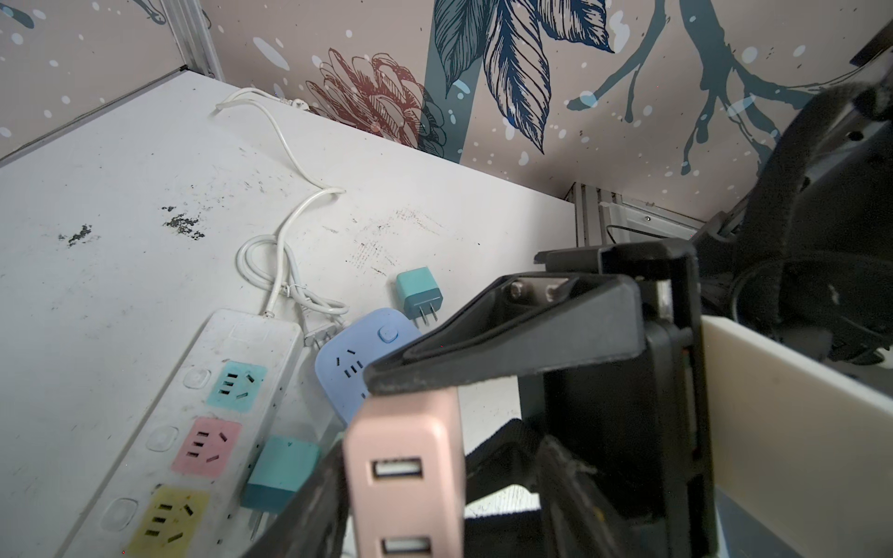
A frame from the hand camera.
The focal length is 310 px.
In camera coordinates, the lavender socket cube has a depth of 11.3 inches.
Comparing the teal plug with the white power strip, the nearer to the camera is the white power strip.
The physical width of the teal plug comes out to 1.8 inches.
